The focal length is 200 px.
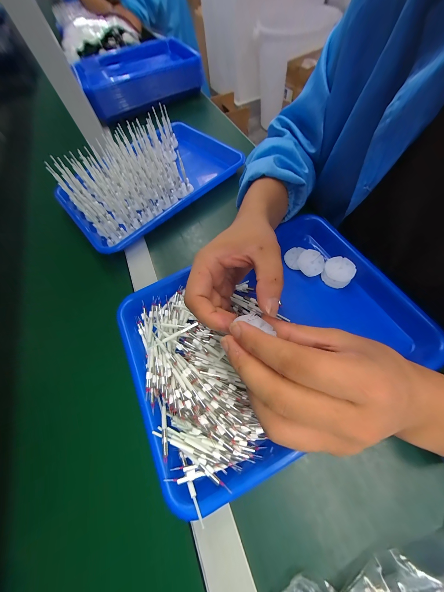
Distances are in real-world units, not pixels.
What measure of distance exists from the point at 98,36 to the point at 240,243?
1.228 metres

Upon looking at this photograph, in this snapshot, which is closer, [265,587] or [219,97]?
[265,587]

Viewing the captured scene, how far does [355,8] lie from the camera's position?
0.609ft

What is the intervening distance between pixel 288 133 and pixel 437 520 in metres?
0.448

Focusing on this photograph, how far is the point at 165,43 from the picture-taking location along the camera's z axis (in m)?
0.656

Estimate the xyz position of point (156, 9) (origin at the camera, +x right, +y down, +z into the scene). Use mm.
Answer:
(-311, -1359, 958)

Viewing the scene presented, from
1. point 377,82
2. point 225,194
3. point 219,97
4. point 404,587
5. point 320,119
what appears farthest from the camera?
point 219,97

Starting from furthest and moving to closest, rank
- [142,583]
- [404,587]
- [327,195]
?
[142,583] → [327,195] → [404,587]

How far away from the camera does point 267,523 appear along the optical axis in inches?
7.69

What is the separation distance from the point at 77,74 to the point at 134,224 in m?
0.555

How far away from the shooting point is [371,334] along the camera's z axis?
0.836 ft

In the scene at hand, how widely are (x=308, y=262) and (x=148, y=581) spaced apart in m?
0.739

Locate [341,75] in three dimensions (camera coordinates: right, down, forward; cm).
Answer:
(12.9, -23.8, 21.9)

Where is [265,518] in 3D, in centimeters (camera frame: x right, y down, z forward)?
(4.2, 21.8, 19.8)

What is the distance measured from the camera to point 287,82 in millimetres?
1268

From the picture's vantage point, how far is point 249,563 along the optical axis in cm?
18.2

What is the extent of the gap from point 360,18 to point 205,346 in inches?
13.71

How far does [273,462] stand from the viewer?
18.7 cm

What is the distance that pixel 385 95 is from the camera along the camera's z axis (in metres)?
0.191

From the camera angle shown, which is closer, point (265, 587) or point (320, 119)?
point (265, 587)

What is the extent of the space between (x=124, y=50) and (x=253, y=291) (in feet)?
3.006

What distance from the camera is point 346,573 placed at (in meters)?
0.171
